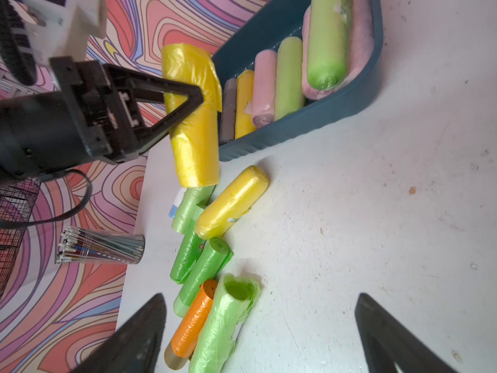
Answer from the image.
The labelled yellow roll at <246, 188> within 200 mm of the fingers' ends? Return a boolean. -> false
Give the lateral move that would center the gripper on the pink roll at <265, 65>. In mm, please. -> 5 to the right
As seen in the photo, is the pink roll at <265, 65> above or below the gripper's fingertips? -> above
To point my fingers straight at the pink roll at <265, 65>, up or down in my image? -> up
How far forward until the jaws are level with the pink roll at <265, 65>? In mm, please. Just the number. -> 359
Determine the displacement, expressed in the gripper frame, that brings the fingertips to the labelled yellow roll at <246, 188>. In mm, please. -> 25 to the left, then 68 down, then 242 forward
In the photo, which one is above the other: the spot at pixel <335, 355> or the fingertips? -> the fingertips
